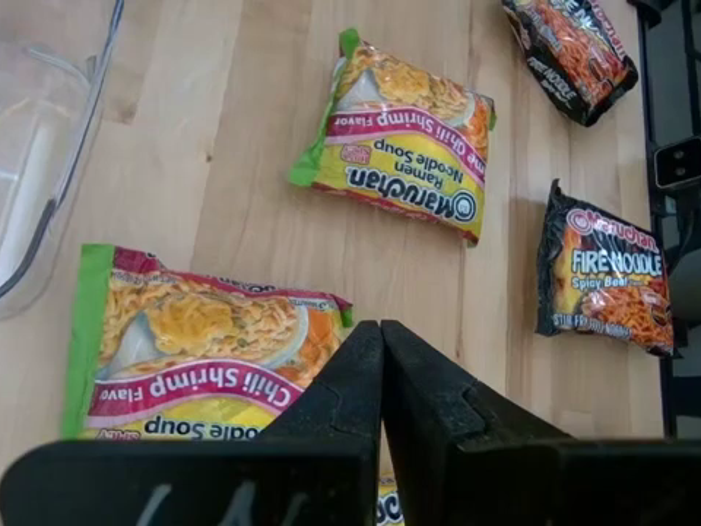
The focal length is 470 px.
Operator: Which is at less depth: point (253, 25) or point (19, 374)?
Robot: Point (19, 374).
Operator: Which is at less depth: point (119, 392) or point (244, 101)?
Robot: Point (119, 392).
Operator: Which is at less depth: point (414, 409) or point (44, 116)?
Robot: Point (414, 409).
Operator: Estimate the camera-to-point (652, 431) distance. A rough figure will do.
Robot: 0.42 m.
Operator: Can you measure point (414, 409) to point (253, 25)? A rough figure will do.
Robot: 0.31 m.
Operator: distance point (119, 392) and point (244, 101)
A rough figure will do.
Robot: 0.19 m.
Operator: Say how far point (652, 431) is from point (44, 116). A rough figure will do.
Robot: 0.51 m.
